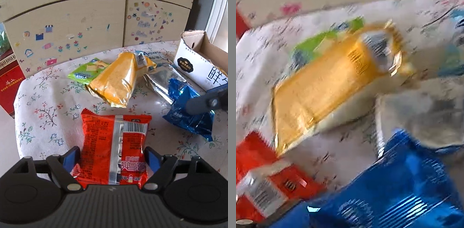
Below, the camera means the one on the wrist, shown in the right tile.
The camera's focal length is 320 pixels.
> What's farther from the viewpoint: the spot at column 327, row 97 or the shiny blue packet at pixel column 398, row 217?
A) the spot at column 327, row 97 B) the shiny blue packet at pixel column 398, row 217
A
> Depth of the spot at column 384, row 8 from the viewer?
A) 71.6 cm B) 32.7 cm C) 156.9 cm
B
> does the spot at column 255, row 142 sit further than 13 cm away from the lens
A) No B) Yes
B
